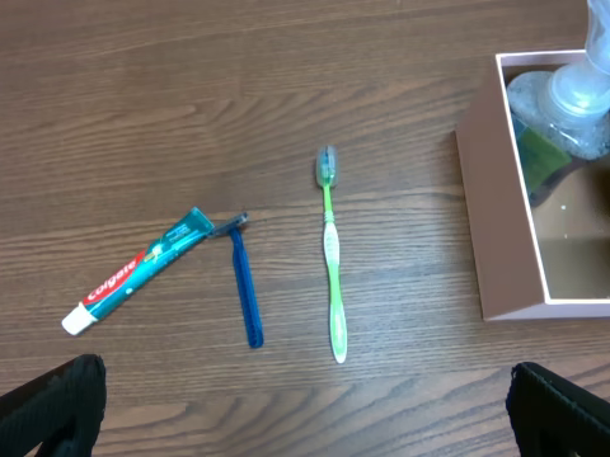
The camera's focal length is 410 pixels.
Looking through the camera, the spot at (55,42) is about 18 in away.
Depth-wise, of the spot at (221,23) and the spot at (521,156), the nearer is the spot at (521,156).
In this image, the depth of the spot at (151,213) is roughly 15 in.
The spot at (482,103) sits 13 in from the camera.
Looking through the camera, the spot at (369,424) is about 13 in away.
